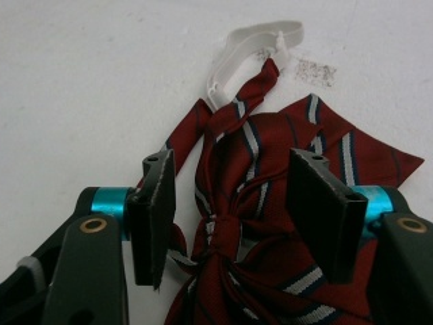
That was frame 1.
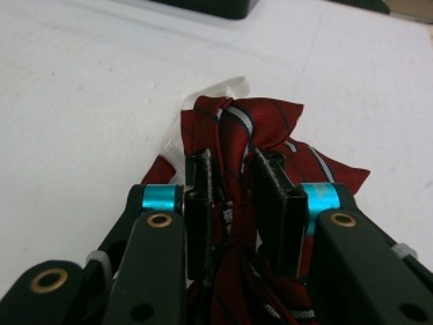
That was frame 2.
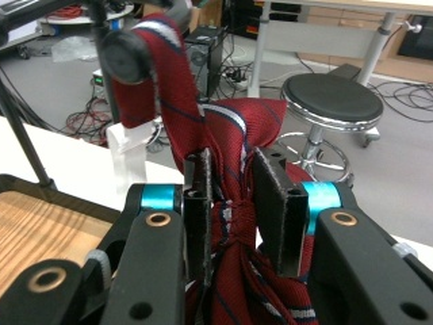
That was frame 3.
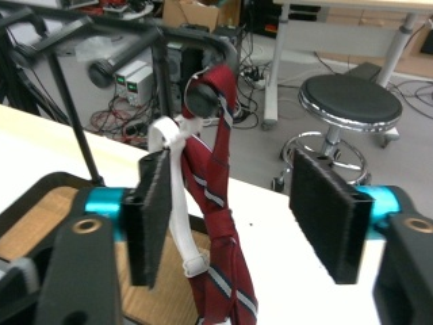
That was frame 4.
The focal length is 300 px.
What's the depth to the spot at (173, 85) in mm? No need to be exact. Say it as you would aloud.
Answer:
one thousand five hundred eight millimetres
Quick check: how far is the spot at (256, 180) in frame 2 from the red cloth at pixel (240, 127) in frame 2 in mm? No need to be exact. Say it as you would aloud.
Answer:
thirty-five millimetres
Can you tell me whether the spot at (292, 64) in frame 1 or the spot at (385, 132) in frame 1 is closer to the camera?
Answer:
the spot at (385, 132) in frame 1
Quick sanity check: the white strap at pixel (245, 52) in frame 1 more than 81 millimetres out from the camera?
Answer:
yes
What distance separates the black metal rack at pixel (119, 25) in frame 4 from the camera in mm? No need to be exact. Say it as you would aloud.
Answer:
one hundred fifty-nine millimetres
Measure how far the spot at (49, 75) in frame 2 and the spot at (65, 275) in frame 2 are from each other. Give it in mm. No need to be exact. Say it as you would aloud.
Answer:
two hundred twenty-four millimetres
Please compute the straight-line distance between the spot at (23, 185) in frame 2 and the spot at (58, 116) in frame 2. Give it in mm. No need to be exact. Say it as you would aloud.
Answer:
fifty-nine millimetres
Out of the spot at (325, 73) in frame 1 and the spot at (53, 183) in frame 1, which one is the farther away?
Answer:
the spot at (325, 73) in frame 1
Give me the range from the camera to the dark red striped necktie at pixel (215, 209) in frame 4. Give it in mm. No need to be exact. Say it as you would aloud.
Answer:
one hundred sixty-eight millimetres
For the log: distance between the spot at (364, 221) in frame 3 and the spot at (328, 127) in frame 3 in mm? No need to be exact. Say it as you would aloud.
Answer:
eight hundred fifty-seven millimetres
